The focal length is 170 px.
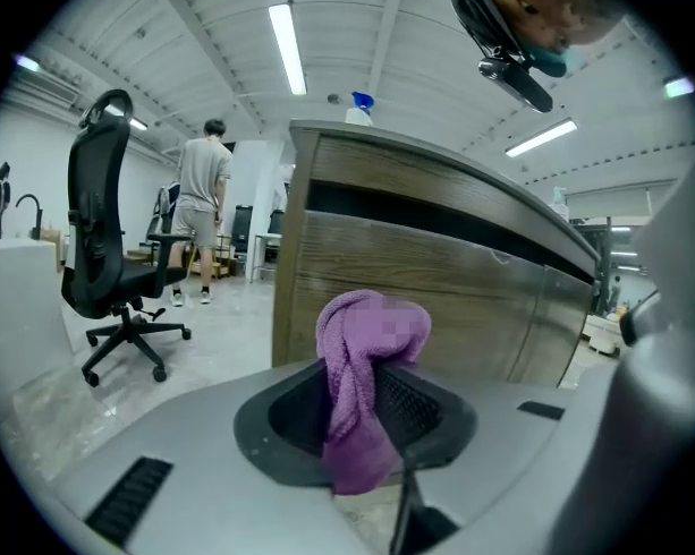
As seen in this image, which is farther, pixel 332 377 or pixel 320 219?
pixel 320 219

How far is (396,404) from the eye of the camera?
0.234 feet

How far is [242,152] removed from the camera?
2.576 metres

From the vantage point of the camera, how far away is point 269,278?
292.1 cm

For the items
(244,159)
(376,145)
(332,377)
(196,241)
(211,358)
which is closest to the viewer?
(332,377)

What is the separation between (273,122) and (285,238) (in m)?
3.730

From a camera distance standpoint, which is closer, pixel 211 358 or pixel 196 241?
pixel 211 358

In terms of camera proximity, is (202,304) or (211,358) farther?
(202,304)

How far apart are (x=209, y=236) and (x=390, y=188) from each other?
182.3 centimetres

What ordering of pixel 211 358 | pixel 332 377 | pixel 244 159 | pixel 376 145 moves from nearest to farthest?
pixel 332 377 → pixel 376 145 → pixel 211 358 → pixel 244 159

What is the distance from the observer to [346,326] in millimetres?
97

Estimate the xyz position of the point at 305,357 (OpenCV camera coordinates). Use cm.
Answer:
(-4.4, 8.5, 17.0)

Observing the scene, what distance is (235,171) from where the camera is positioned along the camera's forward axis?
2.643 metres

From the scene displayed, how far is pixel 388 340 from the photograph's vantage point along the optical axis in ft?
0.289

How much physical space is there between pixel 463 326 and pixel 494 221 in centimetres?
13.4

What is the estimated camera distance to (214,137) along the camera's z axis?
1.068 m

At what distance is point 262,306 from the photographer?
163.3 cm

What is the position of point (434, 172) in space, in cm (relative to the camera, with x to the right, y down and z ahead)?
(9.2, -11.0, 15.3)

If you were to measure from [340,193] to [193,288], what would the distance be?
2.434 metres

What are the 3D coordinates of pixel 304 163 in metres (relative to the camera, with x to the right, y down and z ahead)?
(-0.041, -0.108, 0.142)

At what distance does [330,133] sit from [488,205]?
0.193 meters

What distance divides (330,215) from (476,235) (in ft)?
0.546

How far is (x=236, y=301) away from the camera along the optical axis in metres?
1.598
